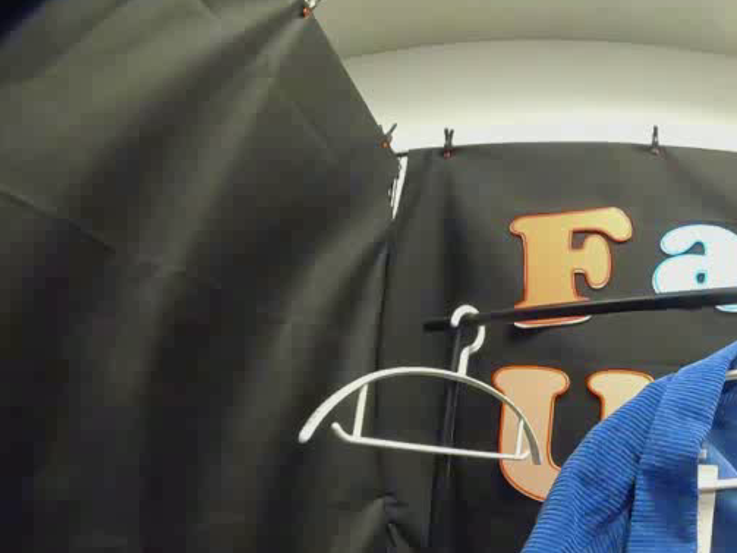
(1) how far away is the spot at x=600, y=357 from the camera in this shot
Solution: Roughly 0.793m from the viewpoint.
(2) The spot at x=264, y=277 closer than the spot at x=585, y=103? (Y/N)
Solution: Y.
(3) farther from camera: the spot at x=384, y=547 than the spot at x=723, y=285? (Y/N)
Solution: Y.
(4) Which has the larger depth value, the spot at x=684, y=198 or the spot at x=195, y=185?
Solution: the spot at x=684, y=198
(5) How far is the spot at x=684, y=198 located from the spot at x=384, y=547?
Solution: It's about 1.142m.
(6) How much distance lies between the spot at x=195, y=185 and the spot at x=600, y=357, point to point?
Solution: 0.785m
